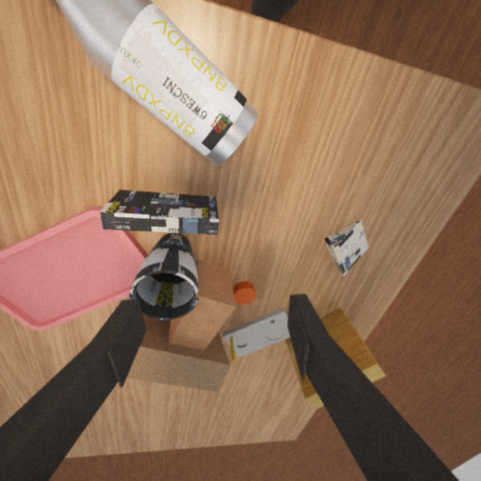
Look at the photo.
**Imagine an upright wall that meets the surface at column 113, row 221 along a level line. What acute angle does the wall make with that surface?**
About 90 deg.

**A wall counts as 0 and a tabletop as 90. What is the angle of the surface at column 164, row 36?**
About 52 deg.

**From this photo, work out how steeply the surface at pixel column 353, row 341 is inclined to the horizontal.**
About 90 deg.

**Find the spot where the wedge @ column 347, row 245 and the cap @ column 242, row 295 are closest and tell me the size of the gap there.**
About 13.1 cm.

